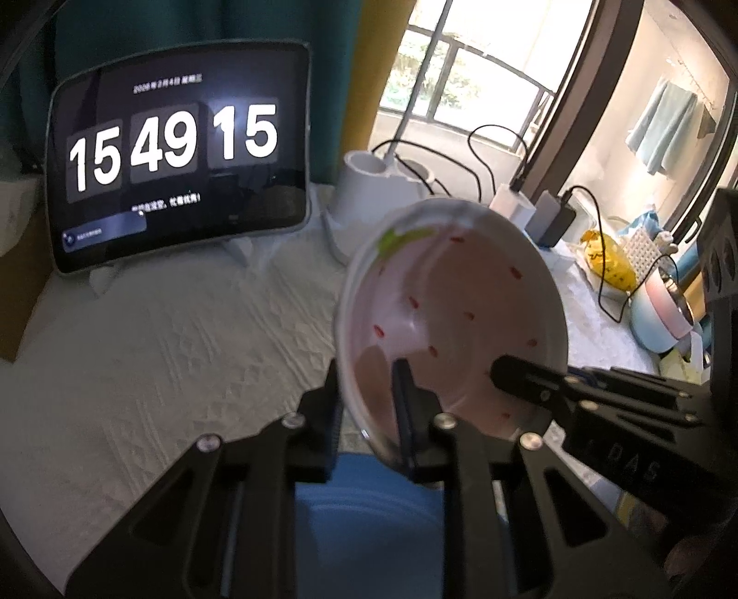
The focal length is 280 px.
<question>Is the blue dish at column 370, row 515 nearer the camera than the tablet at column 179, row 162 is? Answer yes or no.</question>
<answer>yes</answer>
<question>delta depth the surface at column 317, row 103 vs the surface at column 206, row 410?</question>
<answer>2.8 inches</answer>
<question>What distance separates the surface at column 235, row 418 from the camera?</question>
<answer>5.5 inches</answer>
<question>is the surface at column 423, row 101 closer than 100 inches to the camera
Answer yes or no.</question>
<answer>yes</answer>
